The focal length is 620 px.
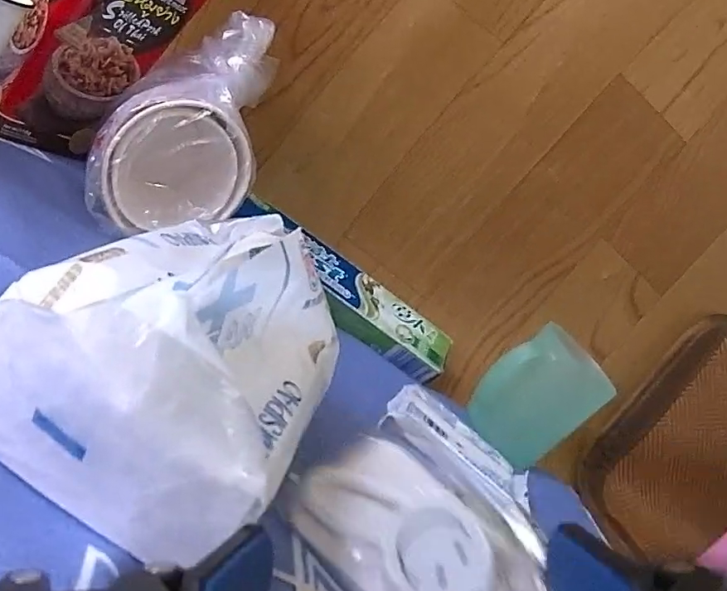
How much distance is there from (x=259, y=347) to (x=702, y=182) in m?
0.468

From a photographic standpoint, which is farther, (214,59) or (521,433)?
(521,433)

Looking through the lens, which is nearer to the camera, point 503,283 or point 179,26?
point 179,26

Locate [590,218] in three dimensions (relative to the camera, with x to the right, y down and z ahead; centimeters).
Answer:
(19.6, -7.2, 51.3)

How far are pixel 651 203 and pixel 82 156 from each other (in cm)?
45.8

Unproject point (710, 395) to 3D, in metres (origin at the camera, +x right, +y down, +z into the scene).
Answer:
(0.339, 0.090, 0.533)

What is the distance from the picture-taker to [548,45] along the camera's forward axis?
467mm

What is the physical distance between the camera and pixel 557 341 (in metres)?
0.445

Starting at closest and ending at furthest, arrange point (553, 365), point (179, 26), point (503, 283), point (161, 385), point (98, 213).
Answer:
point (161, 385), point (98, 213), point (179, 26), point (553, 365), point (503, 283)

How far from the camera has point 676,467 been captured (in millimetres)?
544

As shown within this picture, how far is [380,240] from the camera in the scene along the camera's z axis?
518mm

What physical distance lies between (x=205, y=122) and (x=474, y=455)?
0.250m

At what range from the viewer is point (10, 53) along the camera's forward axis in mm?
325

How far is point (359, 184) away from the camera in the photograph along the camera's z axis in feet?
1.656

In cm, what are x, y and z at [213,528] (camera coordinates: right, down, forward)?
(-3.9, 5.8, 14.6)

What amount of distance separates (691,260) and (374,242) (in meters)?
0.296

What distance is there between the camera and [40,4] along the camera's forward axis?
31.6 centimetres

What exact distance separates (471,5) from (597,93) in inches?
5.03

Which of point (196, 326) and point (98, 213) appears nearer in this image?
point (196, 326)

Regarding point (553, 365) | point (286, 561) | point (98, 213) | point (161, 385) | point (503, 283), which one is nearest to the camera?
point (161, 385)

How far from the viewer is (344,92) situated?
48.2cm

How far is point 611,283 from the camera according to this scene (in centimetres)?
53.1

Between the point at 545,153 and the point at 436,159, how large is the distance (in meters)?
0.092
